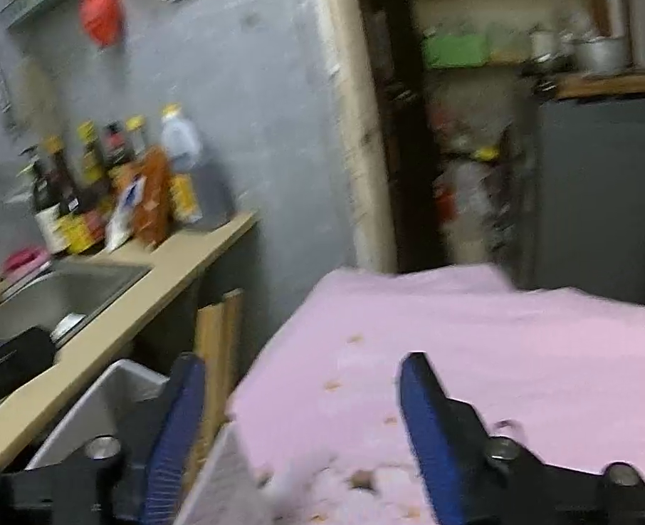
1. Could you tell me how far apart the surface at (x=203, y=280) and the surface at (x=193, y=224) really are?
23.6 centimeters.
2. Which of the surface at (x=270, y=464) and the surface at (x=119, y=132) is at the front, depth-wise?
The surface at (x=270, y=464).
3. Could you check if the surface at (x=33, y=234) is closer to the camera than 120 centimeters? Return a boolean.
True
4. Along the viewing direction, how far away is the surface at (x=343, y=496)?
32.2 centimeters.
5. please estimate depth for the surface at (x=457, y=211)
163.4 centimeters.
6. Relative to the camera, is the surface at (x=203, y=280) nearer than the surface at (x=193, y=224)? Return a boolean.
False
